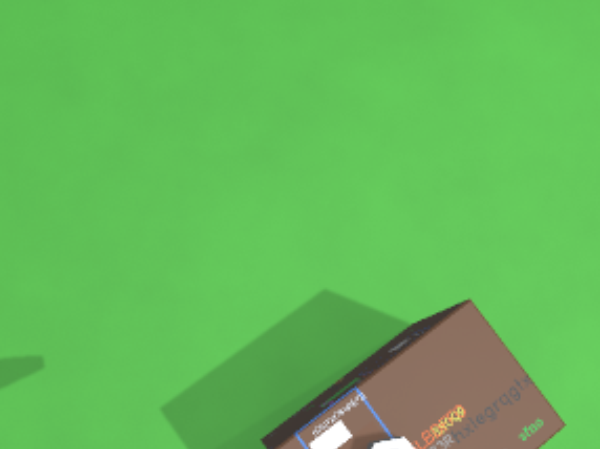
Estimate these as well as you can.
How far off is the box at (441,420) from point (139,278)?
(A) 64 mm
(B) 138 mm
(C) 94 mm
B
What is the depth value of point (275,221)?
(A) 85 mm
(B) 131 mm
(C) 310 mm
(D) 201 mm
C
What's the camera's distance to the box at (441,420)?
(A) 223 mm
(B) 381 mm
A
